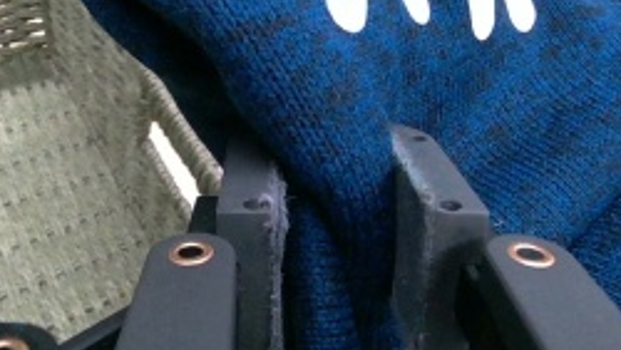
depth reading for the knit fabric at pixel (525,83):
0.134 meters.
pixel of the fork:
Not in this picture.
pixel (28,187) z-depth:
0.300 meters.
